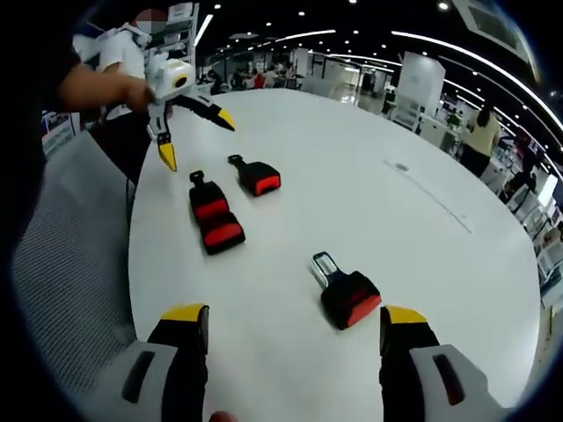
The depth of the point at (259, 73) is 432.9 centimeters.
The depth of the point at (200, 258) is 21.7 centimeters.
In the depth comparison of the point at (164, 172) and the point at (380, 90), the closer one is the point at (164, 172).
